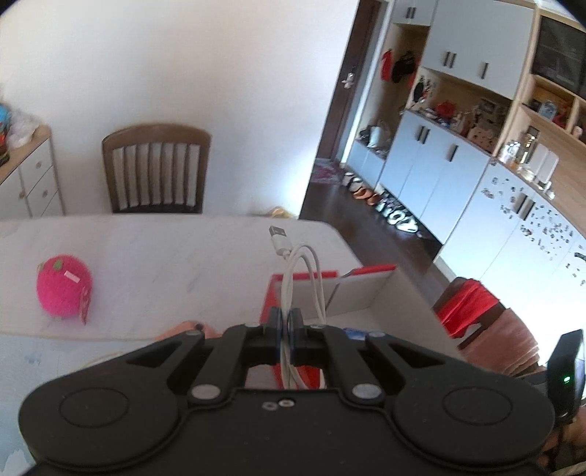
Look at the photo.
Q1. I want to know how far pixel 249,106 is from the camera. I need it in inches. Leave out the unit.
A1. 40.7

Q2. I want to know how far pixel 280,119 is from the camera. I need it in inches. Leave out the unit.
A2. 43.8

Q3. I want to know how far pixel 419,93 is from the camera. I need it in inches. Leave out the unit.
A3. 77.2

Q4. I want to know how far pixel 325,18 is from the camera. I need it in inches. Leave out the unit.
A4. 32.8

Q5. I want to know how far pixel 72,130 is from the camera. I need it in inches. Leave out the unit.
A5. 31.3

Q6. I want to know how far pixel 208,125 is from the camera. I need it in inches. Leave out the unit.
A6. 40.6

